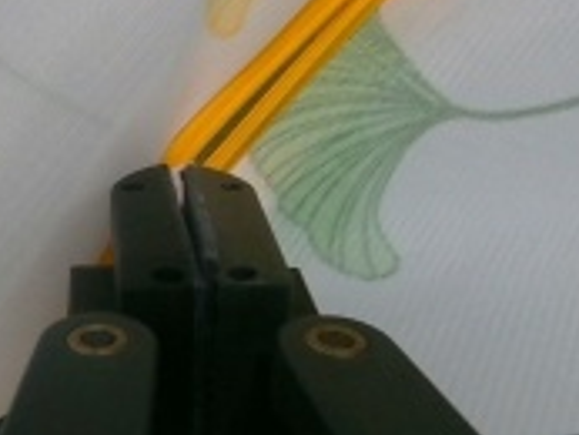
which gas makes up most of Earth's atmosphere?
Nitrogen
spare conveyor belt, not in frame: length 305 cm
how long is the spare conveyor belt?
The spare conveyor belt is 305 cm long.
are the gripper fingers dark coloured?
Yes, they're black
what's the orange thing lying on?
White fabric with a leaf print
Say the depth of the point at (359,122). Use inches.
4.9 inches from the camera.
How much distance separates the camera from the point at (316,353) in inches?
Close to 2.9 inches.
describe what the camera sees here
A black two-jaw gripper is at or near a long orange-yellow object on a white surface printed with a green fan-shaped leaf.
